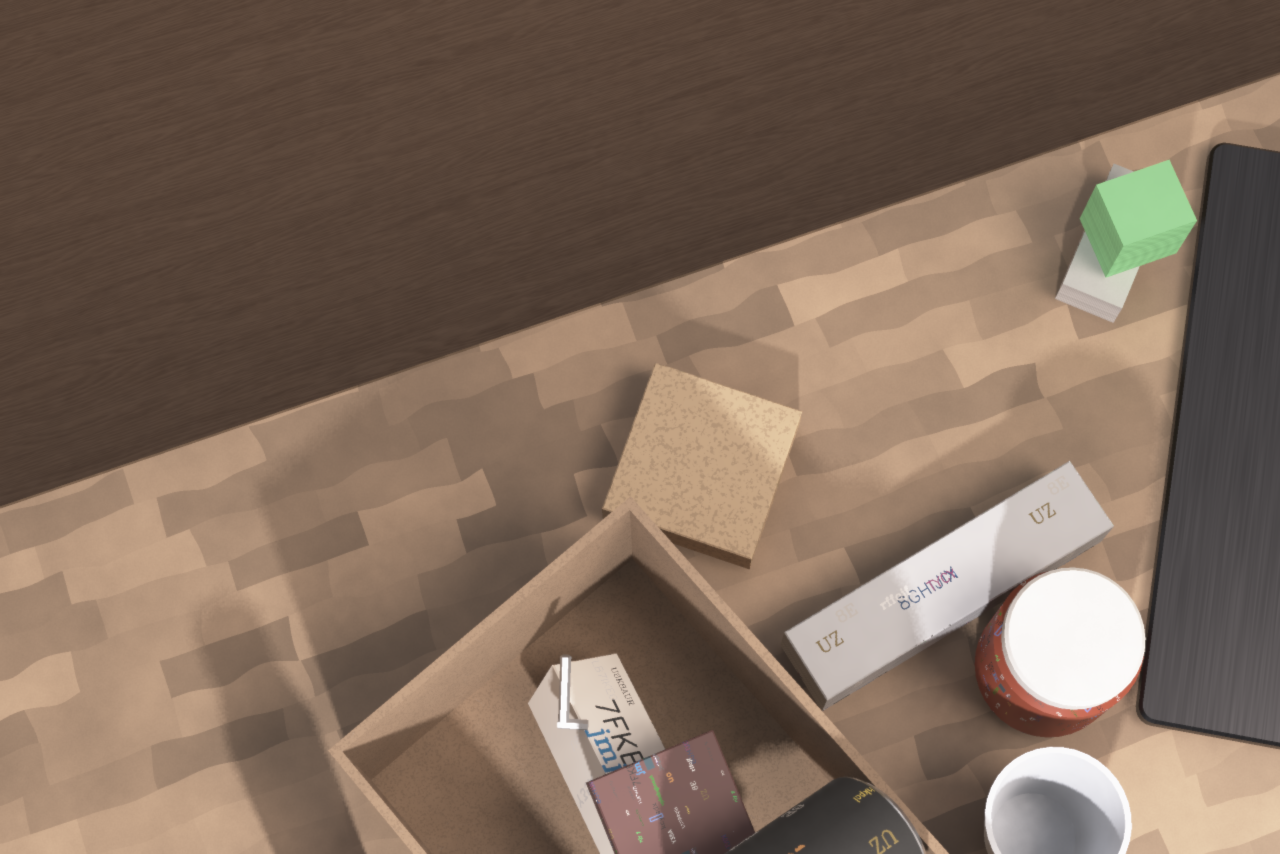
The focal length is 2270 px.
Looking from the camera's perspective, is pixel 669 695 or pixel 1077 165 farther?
pixel 1077 165

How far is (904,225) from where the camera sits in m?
1.337

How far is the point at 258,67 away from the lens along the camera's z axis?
2.377m

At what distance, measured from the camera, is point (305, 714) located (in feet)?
4.140

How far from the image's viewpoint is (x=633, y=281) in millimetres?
2309

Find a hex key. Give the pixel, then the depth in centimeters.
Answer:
[565,698], 118.6 centimeters

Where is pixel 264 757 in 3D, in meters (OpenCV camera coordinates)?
(-0.208, 0.183, 1.256)

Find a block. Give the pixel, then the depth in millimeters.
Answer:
(1137, 218), 1253 millimeters

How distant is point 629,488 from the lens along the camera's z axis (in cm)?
126.6

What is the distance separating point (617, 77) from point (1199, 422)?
3.901 ft

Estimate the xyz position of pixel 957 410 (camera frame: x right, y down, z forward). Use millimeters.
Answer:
(183, -9, 1306)

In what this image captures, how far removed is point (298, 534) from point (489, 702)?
14.7cm

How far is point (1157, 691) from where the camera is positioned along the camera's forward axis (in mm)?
1249

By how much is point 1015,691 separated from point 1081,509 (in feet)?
0.405

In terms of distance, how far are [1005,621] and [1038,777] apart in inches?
3.85

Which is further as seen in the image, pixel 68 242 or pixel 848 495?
pixel 68 242

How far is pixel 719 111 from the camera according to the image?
2358 mm

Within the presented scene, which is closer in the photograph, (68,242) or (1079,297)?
(1079,297)

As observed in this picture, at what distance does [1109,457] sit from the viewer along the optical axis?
1.297 m
